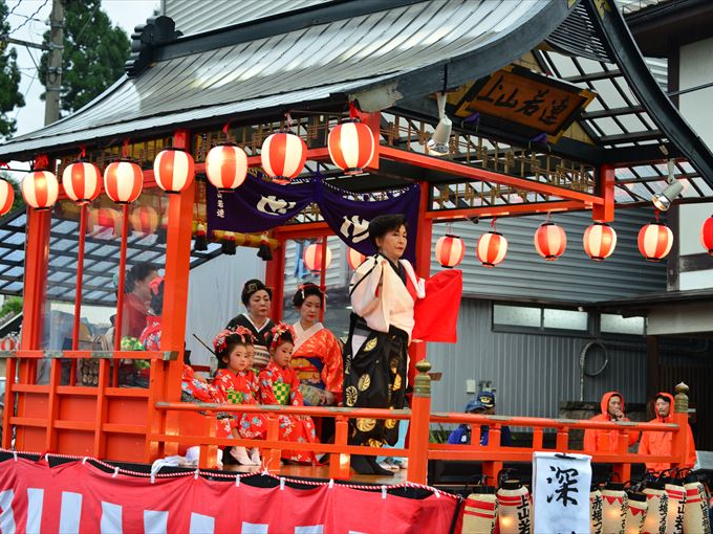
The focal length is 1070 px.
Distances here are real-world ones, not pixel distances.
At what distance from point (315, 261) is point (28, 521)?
512cm

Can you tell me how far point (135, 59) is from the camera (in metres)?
13.1

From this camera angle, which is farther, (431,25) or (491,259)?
(491,259)

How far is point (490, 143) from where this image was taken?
11163 mm

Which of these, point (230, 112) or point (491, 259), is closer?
point (230, 112)

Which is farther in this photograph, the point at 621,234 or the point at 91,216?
the point at 621,234

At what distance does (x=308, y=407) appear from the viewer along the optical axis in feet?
26.5

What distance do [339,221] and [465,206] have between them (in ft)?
5.26

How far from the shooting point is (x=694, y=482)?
30.9 feet

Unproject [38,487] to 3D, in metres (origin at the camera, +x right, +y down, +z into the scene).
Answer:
(-3.06, 2.12, 10.25)

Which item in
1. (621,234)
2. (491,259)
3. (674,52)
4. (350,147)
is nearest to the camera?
(350,147)

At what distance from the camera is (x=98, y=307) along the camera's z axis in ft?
34.3

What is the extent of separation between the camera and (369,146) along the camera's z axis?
8580mm

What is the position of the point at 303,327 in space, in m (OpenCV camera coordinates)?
(-0.56, 0.64, 11.28)

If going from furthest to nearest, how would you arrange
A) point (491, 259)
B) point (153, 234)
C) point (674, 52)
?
point (674, 52) > point (491, 259) > point (153, 234)

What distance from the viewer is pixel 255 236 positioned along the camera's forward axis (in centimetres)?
1309

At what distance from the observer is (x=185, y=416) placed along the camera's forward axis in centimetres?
964

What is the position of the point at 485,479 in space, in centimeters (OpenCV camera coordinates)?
(99, 162, 820)

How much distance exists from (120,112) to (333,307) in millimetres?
7997

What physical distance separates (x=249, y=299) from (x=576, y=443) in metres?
10.3

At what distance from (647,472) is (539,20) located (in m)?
4.08

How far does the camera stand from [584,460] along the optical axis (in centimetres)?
789

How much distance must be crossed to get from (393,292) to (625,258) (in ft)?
47.2
